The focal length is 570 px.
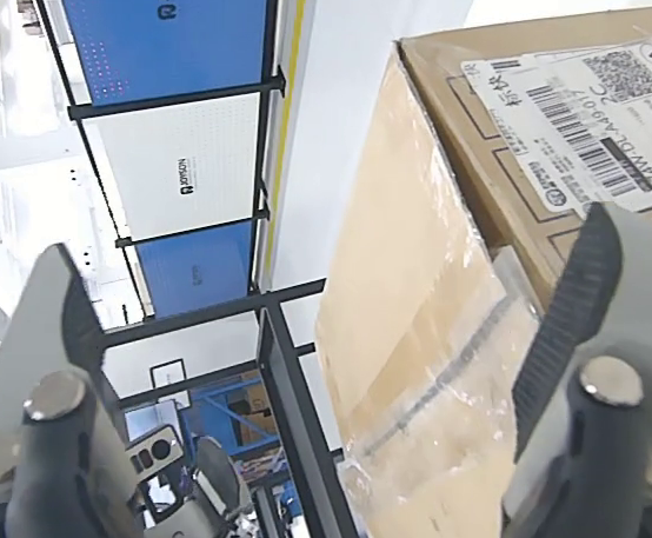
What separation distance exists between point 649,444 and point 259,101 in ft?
9.998

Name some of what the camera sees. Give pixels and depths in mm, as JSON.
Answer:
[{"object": "box", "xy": [406, 241], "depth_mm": 258}]

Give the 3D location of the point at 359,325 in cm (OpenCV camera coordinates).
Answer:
(1.8, 4.0, 35.9)

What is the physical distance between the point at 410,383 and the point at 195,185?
326.9 cm

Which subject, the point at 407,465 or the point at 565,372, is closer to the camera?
the point at 565,372

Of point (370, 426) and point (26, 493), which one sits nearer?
point (26, 493)

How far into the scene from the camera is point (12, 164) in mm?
5307

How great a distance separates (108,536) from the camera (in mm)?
73

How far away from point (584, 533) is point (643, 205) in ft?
0.522

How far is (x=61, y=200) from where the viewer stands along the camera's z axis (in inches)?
222.43

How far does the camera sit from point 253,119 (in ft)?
10.086

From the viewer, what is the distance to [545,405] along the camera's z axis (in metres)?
0.093

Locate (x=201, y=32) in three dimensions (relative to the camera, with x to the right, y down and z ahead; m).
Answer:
(-0.588, -1.040, 2.509)

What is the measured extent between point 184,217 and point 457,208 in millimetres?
3587

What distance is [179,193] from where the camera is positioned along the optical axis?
3440mm

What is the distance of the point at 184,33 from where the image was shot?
248.7 centimetres

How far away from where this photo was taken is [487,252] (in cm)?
19.6

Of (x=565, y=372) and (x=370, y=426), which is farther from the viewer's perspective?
(x=370, y=426)
